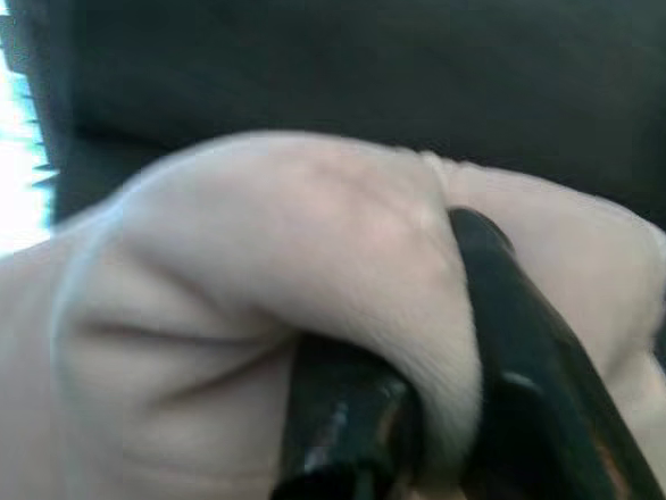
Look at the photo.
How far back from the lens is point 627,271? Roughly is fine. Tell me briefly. The distance between the lens and point 627,271 is 0.08 m.
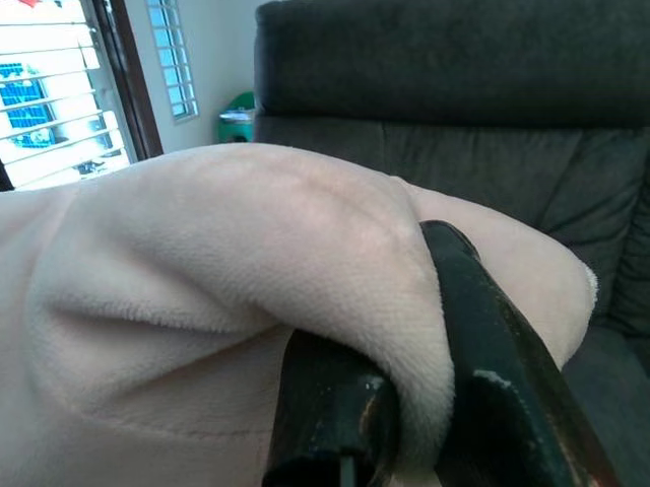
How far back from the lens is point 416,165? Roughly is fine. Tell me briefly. The distance between the lens and point 416,165 is 0.71 m.
